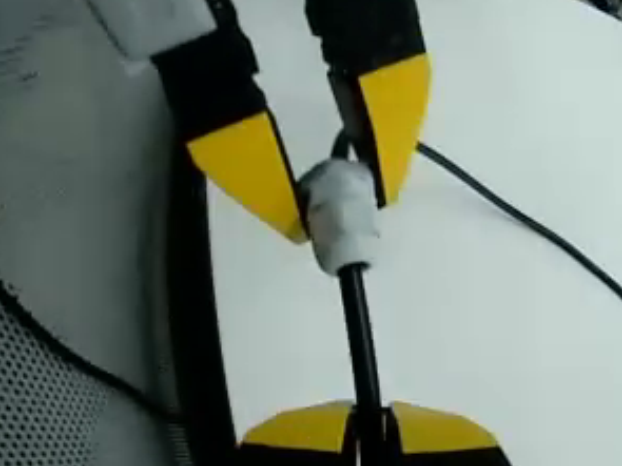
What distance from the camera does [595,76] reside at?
0.471 meters

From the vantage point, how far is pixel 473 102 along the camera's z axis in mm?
359

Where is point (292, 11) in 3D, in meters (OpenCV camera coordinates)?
(-0.021, -0.187, 0.346)

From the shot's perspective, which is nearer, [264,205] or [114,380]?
[264,205]

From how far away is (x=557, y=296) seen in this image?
29.1 centimetres

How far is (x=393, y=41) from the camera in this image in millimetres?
102

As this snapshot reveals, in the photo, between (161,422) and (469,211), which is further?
(469,211)

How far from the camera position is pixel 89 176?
236mm

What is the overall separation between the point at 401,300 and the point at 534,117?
253mm

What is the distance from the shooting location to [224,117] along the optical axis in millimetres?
100

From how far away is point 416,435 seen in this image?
89 millimetres

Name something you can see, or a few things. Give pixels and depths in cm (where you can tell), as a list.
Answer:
- cable [359, 334]
- gland [338, 214]: 11.3 cm

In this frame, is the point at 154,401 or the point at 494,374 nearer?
the point at 154,401

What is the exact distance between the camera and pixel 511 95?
38.3cm

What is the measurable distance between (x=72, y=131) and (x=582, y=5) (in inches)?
30.61

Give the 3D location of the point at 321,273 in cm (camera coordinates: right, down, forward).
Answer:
(0.6, 2.3, 25.1)

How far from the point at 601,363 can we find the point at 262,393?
0.250 metres

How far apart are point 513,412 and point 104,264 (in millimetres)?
254
